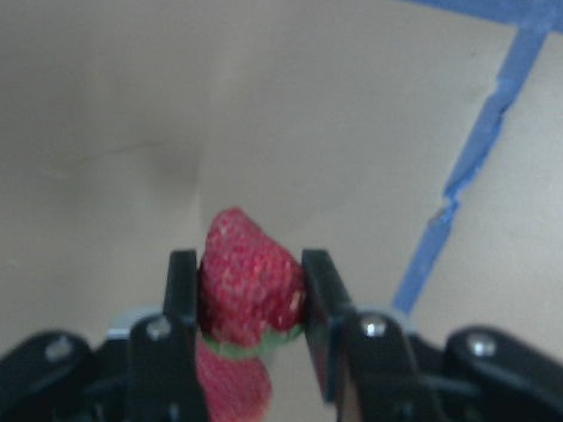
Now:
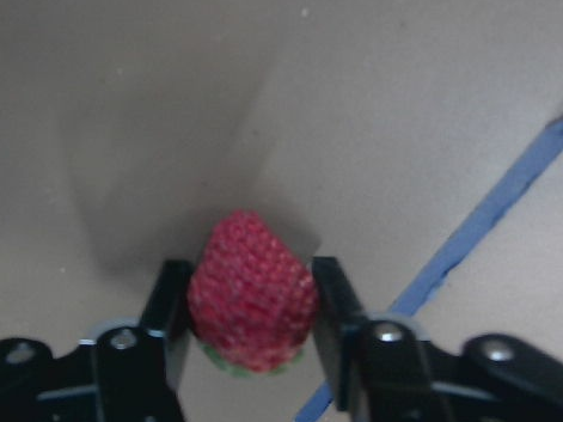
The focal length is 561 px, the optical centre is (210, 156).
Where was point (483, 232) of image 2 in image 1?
[411, 304]
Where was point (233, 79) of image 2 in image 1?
[185, 240]
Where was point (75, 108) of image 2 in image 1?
[82, 277]
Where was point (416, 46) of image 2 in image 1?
[307, 194]
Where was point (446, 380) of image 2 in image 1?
on the gripper
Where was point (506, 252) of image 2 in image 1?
[436, 315]
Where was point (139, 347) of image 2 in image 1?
on the gripper
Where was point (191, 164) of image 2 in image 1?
hidden
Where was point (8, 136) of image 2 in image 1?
[42, 303]
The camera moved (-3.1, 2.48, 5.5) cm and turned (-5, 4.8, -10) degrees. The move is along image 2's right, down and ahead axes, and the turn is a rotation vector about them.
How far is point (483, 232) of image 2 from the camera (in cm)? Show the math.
Same point in image 1: (411, 304)
Lens distortion: small
Corrected for the turn = (411, 304) rotated by (5, -4.8, 10) degrees = (333, 277)
Disparity in x = 333 - 483 = -150 px
Pixels from centre = 333 - 210 = 123 px
Depth = (focal length * move right - pixels from centre * move ahead) / disparity = (561 * (-3.1) - 123 * 5.5) / (-150) = (-1739.1 - 676.5) / (-150) = -2415.6 / (-150) = 16.1 cm
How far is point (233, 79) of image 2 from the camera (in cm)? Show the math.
Same point in image 1: (185, 240)
Lens distortion: small
Corrected for the turn = (185, 240) rotated by (5, -4.8, 10) degrees = (128, 181)
Disparity in x = 128 - 233 = -105 px
Pixels from centre = 128 - 210 = -82 px
Depth = (focal length * move right - pixels from centre * move ahead) / disparity = (561 * (-3.1) - (-82) * 5.5) / (-105) = (-1739.1 - (-451)) / (-105) = -1288.1 / (-105) = 12.3 cm
